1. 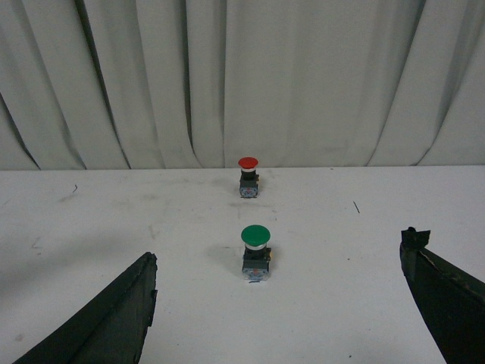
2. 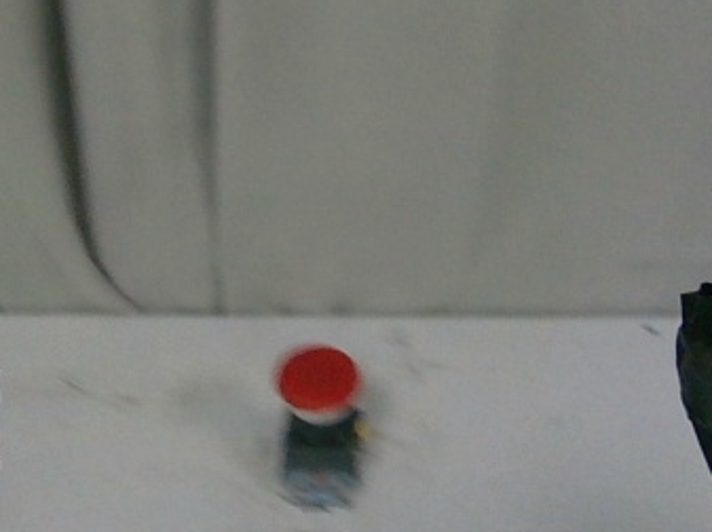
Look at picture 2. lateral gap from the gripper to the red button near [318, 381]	2.7 centimetres to the right.
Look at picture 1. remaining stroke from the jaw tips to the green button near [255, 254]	22.4 centimetres.
